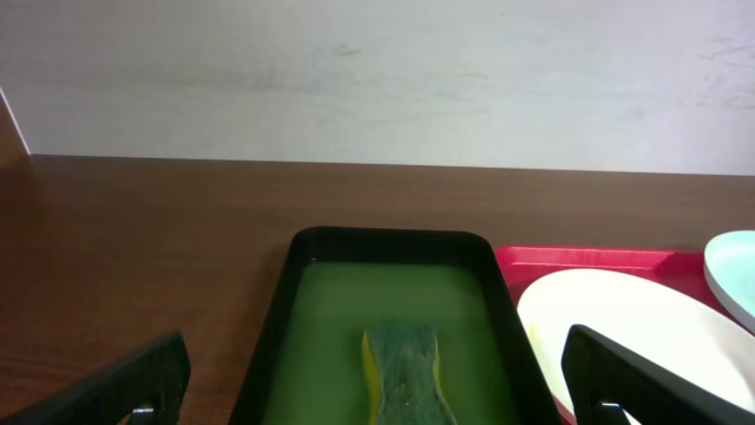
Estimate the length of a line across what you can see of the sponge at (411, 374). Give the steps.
Actual span ≈ 4.9 cm
Edge pixels: (367, 379), (438, 372)
Span in the image = √((438 - 367)² + (379 - 372)²) = 71 px
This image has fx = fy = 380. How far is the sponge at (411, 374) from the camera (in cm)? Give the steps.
Distance from the camera = focal length · actual span / span in the image = 380 · 4.9 / 71 = 26.2 cm
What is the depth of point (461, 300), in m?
0.350
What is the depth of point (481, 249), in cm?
36.9
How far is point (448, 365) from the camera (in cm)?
28.9
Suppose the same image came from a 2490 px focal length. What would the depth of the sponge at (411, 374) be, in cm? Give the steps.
Distance from the camera = focal length · actual span / span in the image = 2490 · 4.9 / 71 = 171.8 cm
